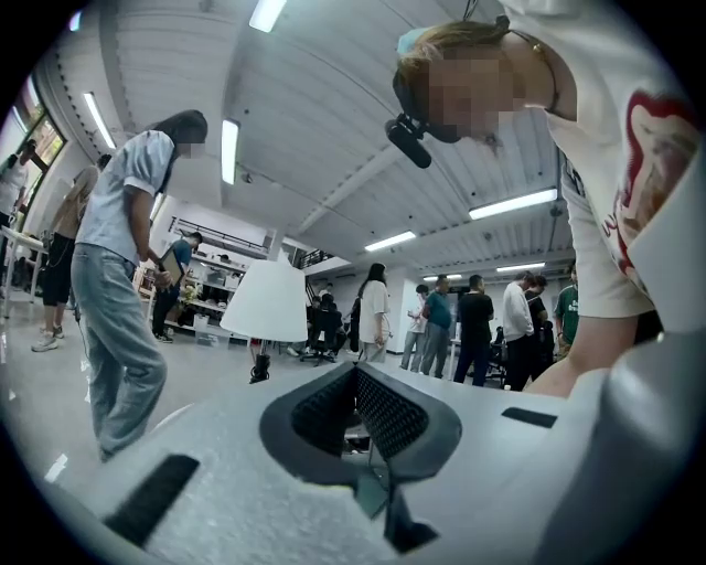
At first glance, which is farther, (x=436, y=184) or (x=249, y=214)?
(x=249, y=214)

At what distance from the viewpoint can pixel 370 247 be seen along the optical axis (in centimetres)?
360.0

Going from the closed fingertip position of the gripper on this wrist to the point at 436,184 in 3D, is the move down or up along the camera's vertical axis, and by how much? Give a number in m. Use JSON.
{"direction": "up", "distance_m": 1.484}

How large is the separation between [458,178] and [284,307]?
2.688 meters

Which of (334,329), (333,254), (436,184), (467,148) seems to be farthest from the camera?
(333,254)

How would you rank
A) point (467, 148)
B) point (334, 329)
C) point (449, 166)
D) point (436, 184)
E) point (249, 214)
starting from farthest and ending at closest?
point (249, 214)
point (334, 329)
point (436, 184)
point (449, 166)
point (467, 148)

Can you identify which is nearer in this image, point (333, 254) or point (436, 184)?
point (436, 184)

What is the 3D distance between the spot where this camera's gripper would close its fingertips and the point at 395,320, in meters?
5.215

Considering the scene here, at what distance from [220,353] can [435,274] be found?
5.773 m

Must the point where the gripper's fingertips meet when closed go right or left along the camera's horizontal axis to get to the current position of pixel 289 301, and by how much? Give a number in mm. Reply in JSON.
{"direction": "left", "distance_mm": 162}

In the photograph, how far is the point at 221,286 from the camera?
2660mm

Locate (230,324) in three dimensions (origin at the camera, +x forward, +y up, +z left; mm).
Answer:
(298, -92, 260)

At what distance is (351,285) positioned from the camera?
5.342 m

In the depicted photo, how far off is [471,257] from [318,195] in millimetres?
4128

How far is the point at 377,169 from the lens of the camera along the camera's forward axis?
1.929 meters

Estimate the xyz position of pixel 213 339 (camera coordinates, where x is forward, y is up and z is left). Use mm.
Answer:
(2303, -1006, 2432)

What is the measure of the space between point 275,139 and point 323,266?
3.912 m

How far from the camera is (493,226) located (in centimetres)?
258.0

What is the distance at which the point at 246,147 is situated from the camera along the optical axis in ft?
5.839

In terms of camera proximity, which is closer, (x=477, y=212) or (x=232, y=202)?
(x=477, y=212)

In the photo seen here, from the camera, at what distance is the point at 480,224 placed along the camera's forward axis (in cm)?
263.6

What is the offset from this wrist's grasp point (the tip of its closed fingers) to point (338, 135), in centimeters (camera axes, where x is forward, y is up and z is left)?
(153.2, 184.1, 19.8)

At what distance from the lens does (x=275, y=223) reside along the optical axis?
12.327 feet

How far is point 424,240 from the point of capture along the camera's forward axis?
3605 millimetres

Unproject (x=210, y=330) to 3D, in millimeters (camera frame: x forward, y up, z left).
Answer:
(2421, -896, 2616)

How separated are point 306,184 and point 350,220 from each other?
1.150 meters

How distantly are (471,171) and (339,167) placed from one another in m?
1.851
